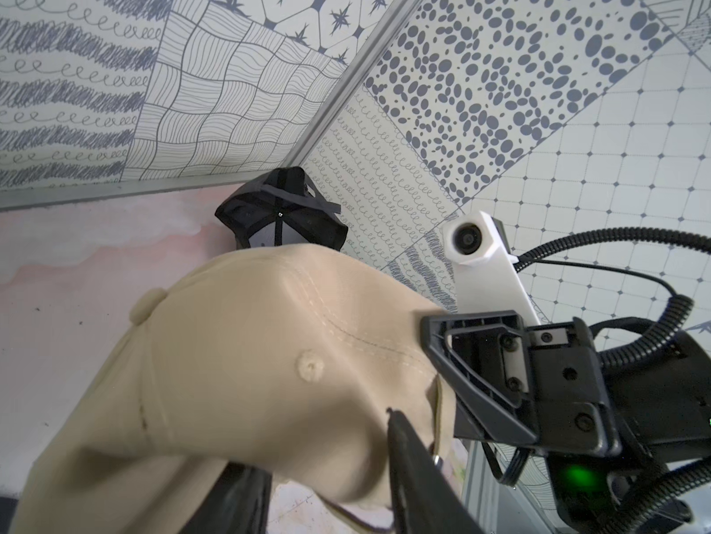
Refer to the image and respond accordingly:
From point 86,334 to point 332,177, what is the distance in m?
0.562

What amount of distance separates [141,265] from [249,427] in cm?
39.3

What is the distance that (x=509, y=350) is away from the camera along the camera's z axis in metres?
0.175

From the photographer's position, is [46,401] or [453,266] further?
[46,401]

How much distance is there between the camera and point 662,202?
0.486 m

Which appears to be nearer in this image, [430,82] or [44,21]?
[44,21]

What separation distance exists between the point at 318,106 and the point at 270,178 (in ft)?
0.867

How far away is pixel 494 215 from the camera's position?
595 mm

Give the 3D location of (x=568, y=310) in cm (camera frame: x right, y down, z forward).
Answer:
(38.5, 7.3, 58.5)

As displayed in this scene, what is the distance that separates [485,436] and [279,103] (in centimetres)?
57.3

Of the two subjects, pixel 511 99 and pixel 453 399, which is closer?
pixel 453 399

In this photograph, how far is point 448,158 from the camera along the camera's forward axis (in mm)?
603

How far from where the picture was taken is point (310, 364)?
0.292 ft

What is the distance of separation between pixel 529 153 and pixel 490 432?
0.522 meters

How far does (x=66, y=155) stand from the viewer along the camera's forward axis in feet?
1.109

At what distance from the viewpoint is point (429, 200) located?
0.641m

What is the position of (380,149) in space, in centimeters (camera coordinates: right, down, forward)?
(5.2, -24.2, 65.9)

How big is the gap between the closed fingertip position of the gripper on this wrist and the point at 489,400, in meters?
0.088

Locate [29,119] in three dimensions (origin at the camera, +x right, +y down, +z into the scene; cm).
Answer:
(-34.2, -14.5, 28.2)

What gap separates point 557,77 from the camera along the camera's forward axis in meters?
0.497

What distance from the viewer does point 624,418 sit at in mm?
163

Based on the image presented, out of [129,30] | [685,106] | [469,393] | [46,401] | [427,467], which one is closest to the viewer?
[427,467]

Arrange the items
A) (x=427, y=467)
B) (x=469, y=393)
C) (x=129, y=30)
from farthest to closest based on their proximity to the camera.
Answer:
(x=129, y=30) > (x=469, y=393) > (x=427, y=467)

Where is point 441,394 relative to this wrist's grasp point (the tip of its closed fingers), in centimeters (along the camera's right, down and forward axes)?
(4.7, 0.6, 4.6)

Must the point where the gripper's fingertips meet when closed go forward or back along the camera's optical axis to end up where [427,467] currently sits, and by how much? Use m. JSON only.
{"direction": "back", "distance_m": 0.022}

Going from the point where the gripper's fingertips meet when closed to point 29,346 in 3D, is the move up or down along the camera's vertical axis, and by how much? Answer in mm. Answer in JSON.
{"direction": "down", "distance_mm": 24}

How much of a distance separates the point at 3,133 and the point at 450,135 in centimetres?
63.8
